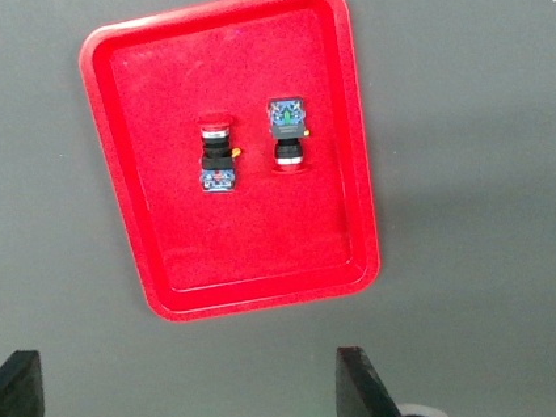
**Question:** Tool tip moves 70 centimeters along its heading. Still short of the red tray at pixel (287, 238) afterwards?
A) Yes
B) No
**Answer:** B

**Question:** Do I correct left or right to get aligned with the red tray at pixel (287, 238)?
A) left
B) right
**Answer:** B

